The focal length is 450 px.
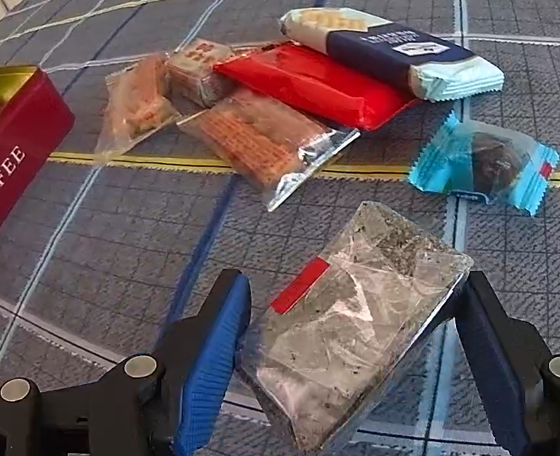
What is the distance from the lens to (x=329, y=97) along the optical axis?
18.9 cm

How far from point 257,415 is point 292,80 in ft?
0.479

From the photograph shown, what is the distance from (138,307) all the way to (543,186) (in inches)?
6.88

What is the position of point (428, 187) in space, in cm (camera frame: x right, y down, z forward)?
(5.7, -1.5, 16.4)

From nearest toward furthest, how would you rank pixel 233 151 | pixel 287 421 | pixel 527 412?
pixel 527 412 < pixel 287 421 < pixel 233 151

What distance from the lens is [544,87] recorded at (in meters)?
0.189

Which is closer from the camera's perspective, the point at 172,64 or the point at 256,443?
the point at 256,443

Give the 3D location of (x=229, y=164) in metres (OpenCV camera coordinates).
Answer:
(-0.025, -0.030, 0.216)

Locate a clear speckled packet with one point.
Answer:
(355, 325)

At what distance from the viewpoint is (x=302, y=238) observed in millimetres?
187

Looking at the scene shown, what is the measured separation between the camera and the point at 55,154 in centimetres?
28.8

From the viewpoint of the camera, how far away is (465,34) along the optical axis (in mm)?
233

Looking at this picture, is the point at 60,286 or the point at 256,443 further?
the point at 60,286

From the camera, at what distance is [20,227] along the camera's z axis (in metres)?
0.253

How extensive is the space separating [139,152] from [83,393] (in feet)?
0.645

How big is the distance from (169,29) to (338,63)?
203 millimetres

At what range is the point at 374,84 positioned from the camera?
7.69 inches

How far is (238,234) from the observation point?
198 millimetres
